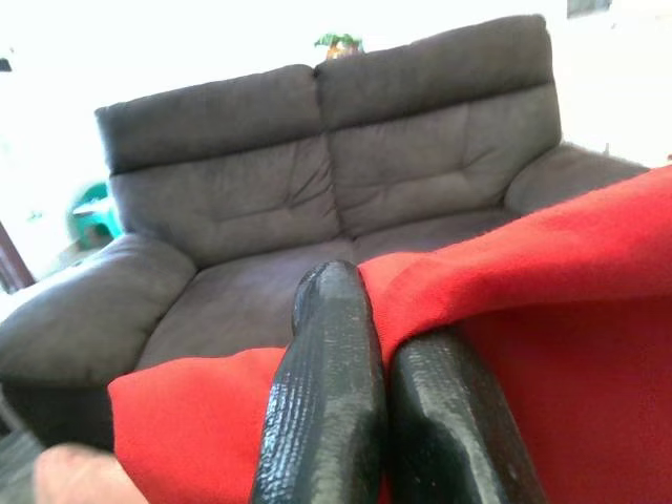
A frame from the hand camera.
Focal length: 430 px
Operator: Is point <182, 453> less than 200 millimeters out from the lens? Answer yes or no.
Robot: Yes
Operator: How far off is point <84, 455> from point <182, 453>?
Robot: ~930 millimeters
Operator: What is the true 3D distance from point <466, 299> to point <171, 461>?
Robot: ~63 millimeters
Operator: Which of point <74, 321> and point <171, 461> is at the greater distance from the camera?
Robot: Point <74, 321>
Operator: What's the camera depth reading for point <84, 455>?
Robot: ~813 millimeters
